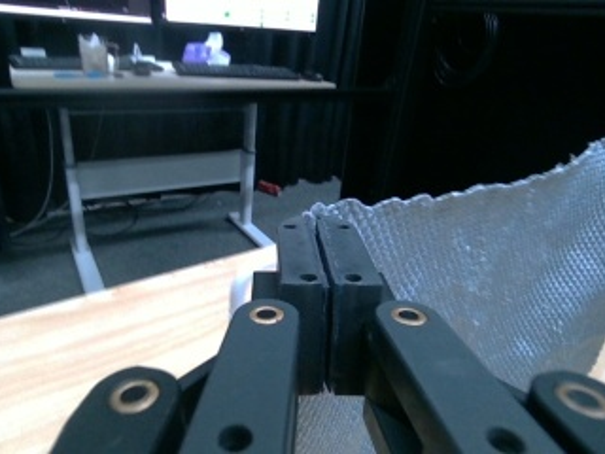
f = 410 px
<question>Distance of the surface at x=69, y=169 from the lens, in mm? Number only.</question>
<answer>1412</answer>
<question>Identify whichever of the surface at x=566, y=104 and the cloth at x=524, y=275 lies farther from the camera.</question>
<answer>surface at x=566, y=104</answer>
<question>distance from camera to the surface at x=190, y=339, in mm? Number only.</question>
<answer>417</answer>
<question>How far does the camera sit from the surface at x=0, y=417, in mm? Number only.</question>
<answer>310</answer>
